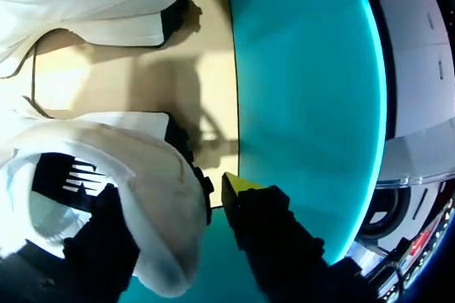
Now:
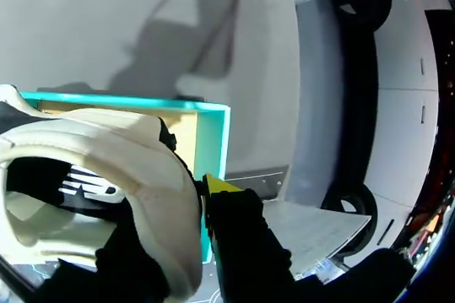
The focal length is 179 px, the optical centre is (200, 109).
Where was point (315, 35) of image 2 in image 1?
hidden
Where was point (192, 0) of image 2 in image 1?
out of view
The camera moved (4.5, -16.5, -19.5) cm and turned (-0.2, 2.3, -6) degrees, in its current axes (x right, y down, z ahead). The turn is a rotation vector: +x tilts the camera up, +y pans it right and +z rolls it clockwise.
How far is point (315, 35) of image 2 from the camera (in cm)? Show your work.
In image 1: hidden, so can't triangulate
Estimated depth ≈ 147.8 cm
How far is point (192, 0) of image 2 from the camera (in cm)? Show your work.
In image 1: out of view, so can't triangulate
Estimated depth ≈ 34.7 cm
